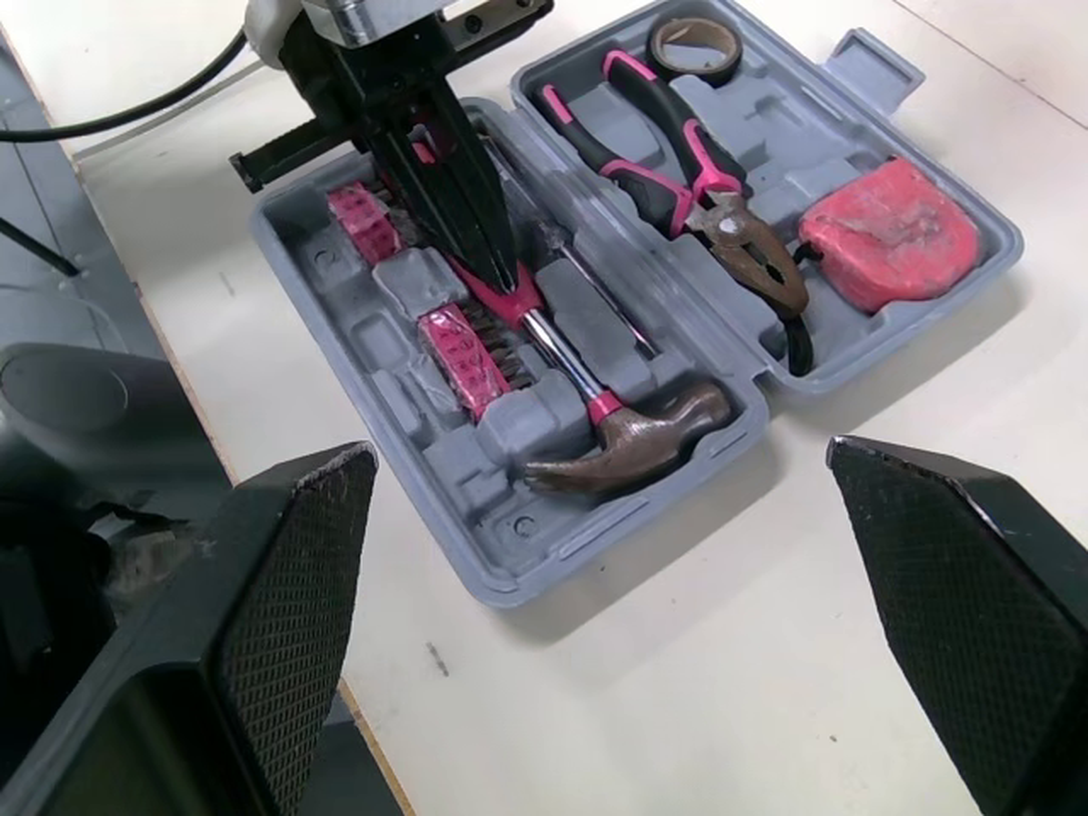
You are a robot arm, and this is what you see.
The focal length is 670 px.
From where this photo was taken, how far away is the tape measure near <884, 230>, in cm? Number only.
24.4
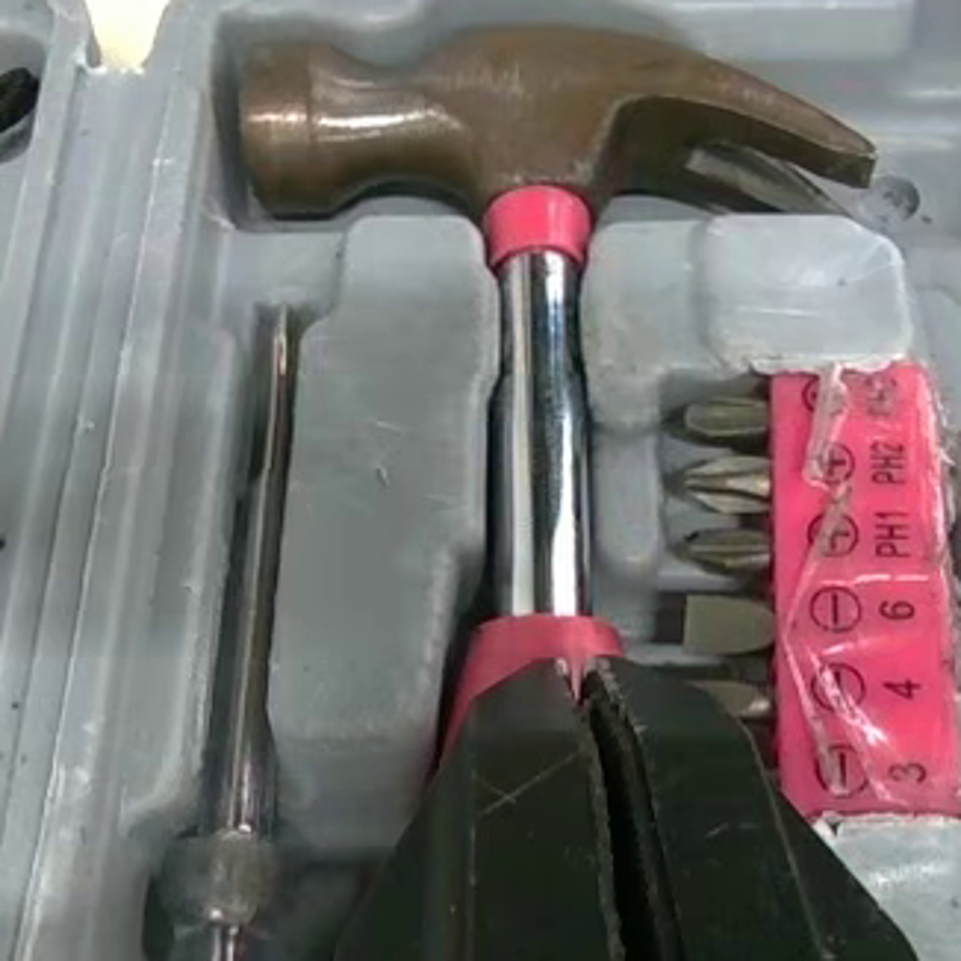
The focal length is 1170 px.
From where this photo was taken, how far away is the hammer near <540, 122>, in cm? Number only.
12.8
